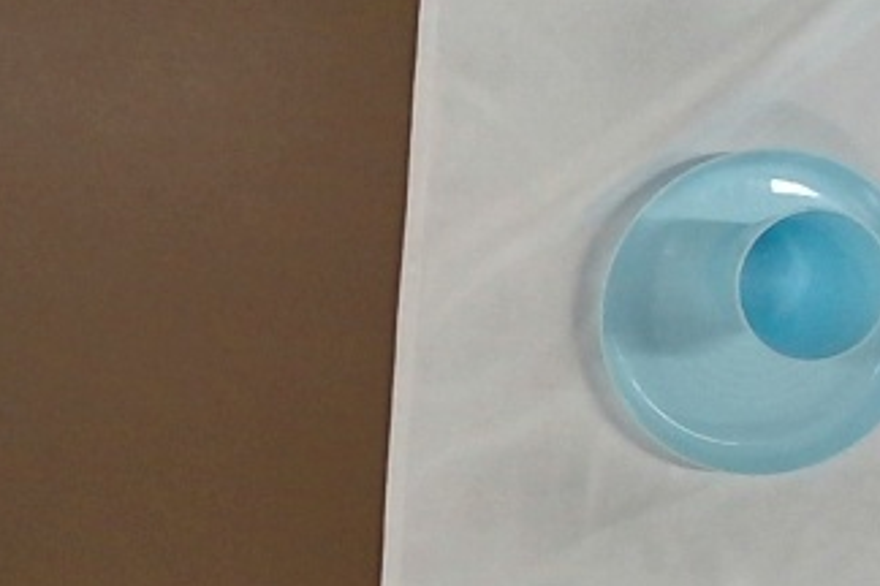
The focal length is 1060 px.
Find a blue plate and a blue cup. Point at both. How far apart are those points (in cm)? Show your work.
Blue plate: at (688, 378), depth ≈ 60.6 cm
Blue cup: at (818, 286), depth ≈ 58.9 cm
Gap across the image ≈ 8.6 cm
Depth gap = 60.6 - 58.9 = 1.7 cm
Straight-line distance = sqrt(gap across the image^2 + depth gap^2) = sqrt(8.6^2 + 1.7^2) = 8.8 cm
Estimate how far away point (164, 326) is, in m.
0.614
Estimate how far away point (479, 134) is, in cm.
59.2
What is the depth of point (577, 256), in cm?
60.1
